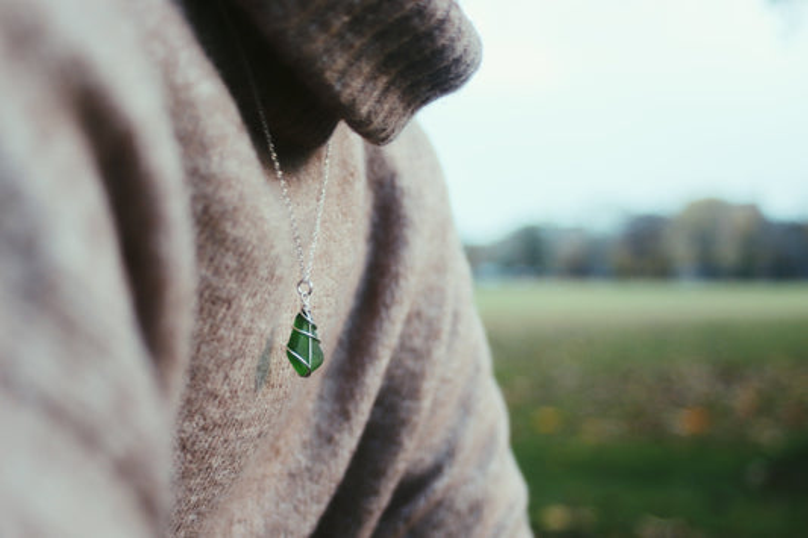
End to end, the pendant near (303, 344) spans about twenty-five millimetres.
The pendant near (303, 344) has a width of twelve millimetres.
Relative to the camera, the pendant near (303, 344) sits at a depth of four hundred seventy millimetres.
